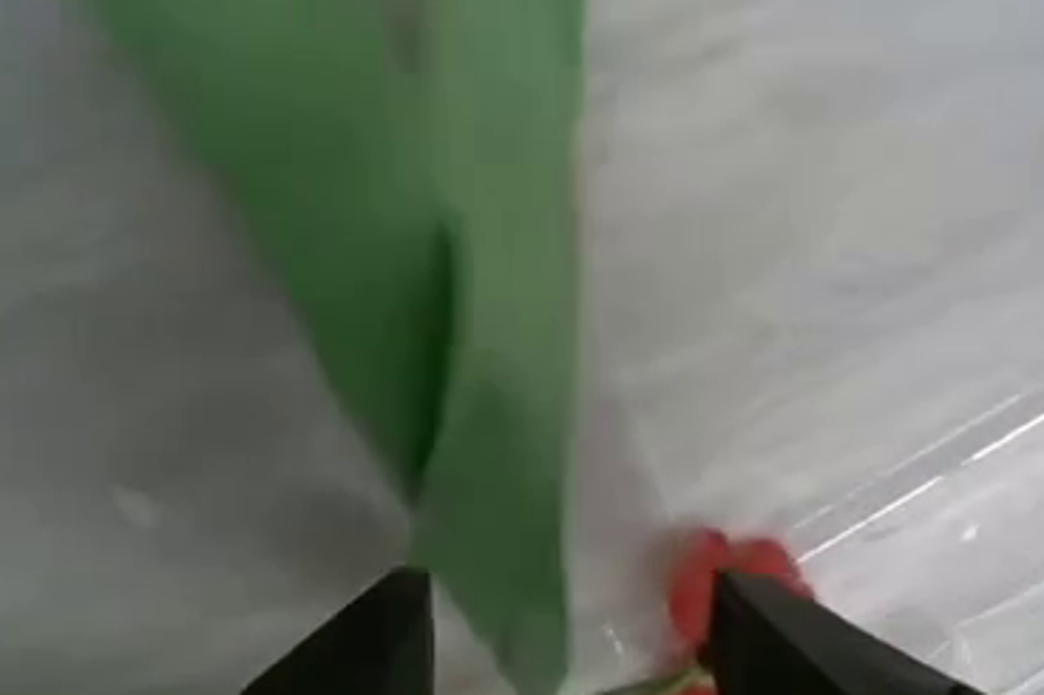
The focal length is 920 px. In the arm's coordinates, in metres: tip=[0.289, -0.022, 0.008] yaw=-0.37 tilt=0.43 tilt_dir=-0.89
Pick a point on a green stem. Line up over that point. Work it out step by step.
Green stem: pixel (517, 477)
Spot straight below the gripper: (545, 567)
Error right in the image: about -0.005 m
Error up in the image: about 0.015 m
Image right, in the arm's axes = (cos(yaw), sin(yaw)) = (cos(-0.37), sin(-0.37)) = (0.932, -0.362)
Image up, in the arm's axes = (-sin(yaw), cos(yaw)) = (0.362, 0.932)
Move = error right * image right + error up * image up = -0.005 * (0.932, -0.362) + 0.015 * (0.362, 0.932) = (0.001, 0.016) m
Goal = tip + move = (0.289, -0.022) + (0.001, 0.016) = (0.290, -0.006) m
Distance to move = sqrt(0.001^2 + 0.016^2) = 0.016 m
Lined up before the move (within 0.02 m)? 0.016 < 0.02, so yes
